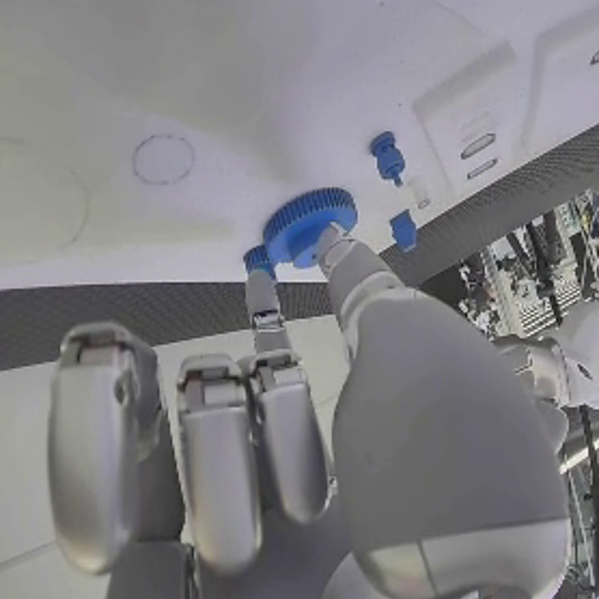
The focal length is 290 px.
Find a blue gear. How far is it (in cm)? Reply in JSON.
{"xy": [291, 231], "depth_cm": 16.2}
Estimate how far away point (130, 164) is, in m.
0.08
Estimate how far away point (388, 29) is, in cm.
7.8
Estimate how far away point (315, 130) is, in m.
0.11
